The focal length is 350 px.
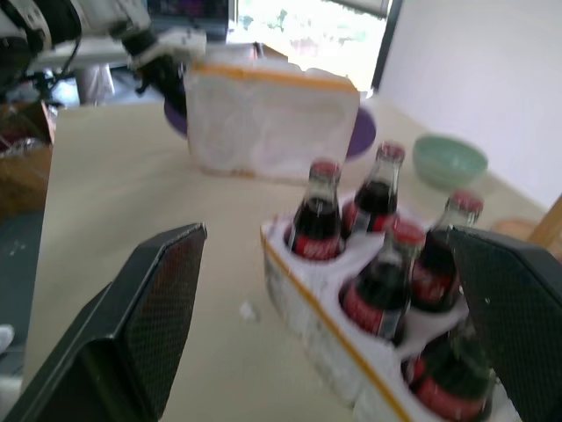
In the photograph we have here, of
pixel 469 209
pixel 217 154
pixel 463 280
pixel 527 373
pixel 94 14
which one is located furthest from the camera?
pixel 217 154

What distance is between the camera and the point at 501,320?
7.5 cm

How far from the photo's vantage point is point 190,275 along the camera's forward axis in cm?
8.8

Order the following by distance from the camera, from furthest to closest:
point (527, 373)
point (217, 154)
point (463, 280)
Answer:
point (217, 154) > point (463, 280) > point (527, 373)

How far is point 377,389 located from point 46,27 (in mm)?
470

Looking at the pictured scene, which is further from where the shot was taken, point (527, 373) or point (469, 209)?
point (469, 209)

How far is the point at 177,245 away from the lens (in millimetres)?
80

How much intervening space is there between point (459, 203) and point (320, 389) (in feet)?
0.711

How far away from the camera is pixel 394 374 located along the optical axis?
0.260 m

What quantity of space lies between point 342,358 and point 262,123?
357 millimetres

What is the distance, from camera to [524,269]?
0.069 metres

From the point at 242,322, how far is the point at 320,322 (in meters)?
0.111

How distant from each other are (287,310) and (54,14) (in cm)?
40.0

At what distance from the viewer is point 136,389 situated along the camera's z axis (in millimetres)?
62

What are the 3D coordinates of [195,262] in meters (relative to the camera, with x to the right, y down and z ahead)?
(-0.022, 0.014, 0.092)

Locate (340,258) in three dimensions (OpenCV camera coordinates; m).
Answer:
(0.065, 0.050, 0.354)

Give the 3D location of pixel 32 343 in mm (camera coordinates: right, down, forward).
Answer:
(-252, 137, 352)

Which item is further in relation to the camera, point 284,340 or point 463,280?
point 284,340

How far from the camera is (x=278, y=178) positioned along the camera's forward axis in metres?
0.595

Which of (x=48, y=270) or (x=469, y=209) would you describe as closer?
(x=469, y=209)

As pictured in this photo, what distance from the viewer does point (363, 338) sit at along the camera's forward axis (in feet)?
0.925

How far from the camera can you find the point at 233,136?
540mm

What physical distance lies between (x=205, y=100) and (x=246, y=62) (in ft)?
0.263
